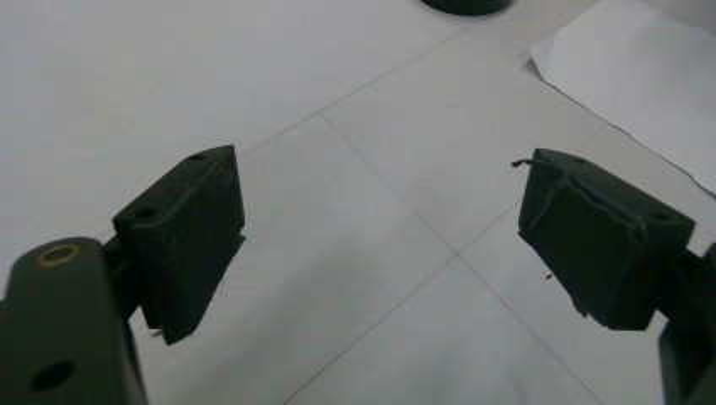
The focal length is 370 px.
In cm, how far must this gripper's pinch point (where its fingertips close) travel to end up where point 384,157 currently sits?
6.0

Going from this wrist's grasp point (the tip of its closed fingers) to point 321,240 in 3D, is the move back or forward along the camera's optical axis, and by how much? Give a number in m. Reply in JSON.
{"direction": "forward", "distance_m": 0.037}

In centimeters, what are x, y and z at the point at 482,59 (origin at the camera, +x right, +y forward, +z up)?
(6.7, 19.9, 7.8)

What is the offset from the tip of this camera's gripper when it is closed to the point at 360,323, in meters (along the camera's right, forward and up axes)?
(-0.004, 0.022, -0.047)

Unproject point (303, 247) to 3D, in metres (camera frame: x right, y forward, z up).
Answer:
(-0.021, 0.143, -0.017)

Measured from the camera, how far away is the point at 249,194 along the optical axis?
0.153 m

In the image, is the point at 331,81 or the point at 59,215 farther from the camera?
the point at 331,81

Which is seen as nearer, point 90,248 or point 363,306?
point 90,248

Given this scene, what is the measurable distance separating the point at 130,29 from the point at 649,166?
0.893 ft

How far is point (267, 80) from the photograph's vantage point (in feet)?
0.605

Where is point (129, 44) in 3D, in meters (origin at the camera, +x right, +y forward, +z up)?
(-0.121, 0.192, 0.084)

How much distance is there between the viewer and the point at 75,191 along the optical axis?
14.9 centimetres

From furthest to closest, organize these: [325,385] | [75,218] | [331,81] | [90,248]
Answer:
[331,81] > [75,218] > [325,385] > [90,248]

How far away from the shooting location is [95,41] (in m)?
0.192

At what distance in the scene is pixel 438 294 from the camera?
136 mm

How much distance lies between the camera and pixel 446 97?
185 millimetres

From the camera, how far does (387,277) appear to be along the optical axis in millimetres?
138

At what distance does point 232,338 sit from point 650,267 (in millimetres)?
118

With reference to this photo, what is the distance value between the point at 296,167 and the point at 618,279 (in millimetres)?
123

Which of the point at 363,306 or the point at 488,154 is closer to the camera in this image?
the point at 363,306

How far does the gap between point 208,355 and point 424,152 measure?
0.389 ft

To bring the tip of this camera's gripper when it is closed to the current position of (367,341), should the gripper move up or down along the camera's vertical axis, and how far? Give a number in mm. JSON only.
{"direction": "down", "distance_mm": 53}

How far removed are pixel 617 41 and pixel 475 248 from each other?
166mm

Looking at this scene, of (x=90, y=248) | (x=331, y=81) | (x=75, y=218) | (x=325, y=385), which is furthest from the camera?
(x=331, y=81)

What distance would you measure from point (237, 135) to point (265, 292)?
75 mm

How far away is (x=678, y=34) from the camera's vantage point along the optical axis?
0.215 m

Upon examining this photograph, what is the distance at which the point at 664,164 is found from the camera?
170mm
